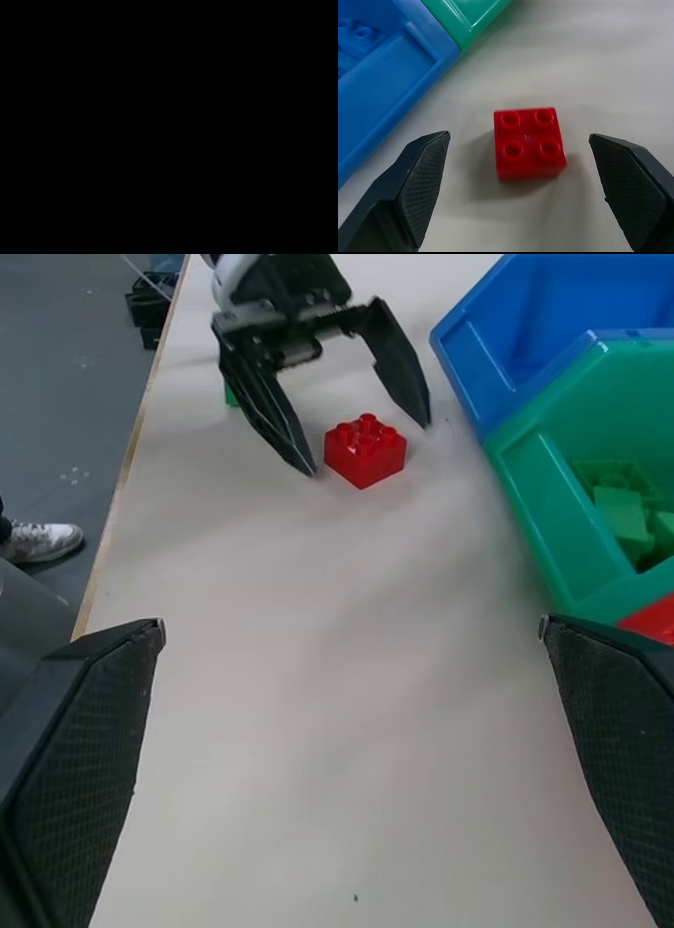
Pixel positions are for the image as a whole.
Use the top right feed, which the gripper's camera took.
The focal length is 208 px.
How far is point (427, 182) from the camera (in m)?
0.073
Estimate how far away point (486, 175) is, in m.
0.113
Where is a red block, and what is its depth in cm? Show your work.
Position in the image: (528, 143)
Edge pixels: (527, 108), (532, 178)
Apparent size = sqrt((532 - 527)**2 + (178 - 108)**2) = 70 px
Actual size ~ 3.6 cm
Distance = focal length * actual size / apparent size = 208 * 3.6 / 70 = 10.7 cm
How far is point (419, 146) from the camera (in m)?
0.074
